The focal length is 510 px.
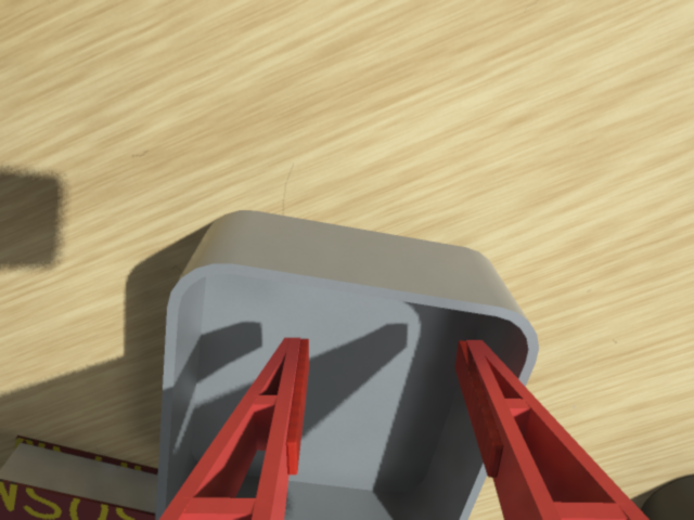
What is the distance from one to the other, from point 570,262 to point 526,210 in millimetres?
22

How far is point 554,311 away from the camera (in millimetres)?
151

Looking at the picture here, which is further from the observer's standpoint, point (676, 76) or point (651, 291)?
point (651, 291)

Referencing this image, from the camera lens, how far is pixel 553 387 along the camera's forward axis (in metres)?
0.164

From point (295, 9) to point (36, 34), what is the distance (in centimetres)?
5.9

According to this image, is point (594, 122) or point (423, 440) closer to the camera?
point (594, 122)

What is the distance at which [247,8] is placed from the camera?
0.115 meters

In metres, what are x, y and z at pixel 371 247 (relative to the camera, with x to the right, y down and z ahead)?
(0.006, -0.003, 0.128)

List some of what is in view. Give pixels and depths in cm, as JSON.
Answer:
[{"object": "tray", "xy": [361, 361], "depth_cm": 15.3}]

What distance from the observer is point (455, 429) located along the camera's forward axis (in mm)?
155

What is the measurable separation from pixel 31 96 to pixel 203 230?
5.0cm

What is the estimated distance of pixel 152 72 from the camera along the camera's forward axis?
0.120m

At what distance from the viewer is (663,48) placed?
121mm

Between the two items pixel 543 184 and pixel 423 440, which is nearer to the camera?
pixel 543 184

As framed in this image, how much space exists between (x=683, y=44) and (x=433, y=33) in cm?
6.0

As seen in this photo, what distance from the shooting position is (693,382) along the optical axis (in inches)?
6.47

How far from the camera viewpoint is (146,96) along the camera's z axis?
0.401ft

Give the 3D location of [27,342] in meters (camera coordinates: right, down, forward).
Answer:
(-0.094, 0.025, 0.151)
